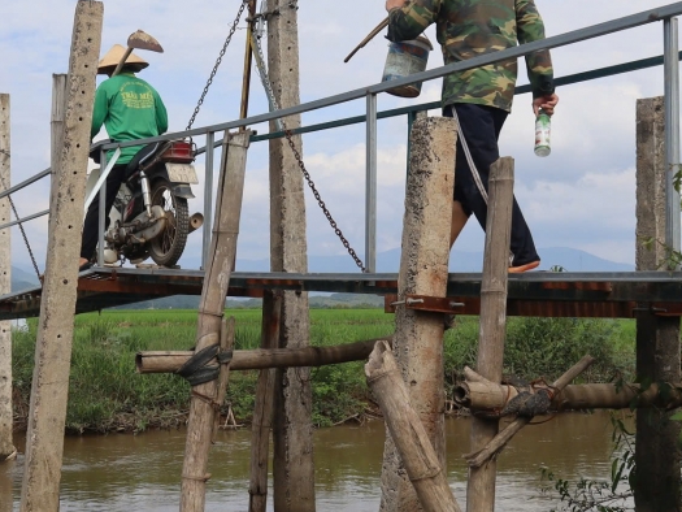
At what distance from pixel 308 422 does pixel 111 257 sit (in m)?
2.06

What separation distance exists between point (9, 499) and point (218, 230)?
22.1 ft

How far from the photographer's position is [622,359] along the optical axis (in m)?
20.7

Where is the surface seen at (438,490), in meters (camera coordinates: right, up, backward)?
(0.37, -0.91, -4.82)

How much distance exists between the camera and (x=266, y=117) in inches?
275

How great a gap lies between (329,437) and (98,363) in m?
3.54

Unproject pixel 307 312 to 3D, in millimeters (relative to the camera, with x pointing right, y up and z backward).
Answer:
(-253, -410, -8851)

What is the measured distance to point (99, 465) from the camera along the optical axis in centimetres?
1461

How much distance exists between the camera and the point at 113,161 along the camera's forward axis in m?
9.19

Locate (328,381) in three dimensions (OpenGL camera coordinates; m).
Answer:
(-0.22, -1.92, -18.72)

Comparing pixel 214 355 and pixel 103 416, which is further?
pixel 103 416

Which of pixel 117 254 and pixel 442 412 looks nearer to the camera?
pixel 442 412

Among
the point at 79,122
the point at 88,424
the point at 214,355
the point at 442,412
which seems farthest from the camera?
the point at 88,424

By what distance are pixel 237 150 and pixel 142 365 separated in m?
1.39

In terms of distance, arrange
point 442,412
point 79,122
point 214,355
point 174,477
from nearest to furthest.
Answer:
point 442,412 → point 214,355 → point 79,122 → point 174,477

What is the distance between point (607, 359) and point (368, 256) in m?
14.0

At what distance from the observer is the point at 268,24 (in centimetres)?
912

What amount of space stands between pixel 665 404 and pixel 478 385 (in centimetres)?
106

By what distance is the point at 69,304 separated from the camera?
8.27 m

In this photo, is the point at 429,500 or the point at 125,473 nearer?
the point at 429,500

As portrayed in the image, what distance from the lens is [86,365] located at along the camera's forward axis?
1750 centimetres

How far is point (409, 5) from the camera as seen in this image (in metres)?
6.06

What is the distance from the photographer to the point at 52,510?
27.3ft
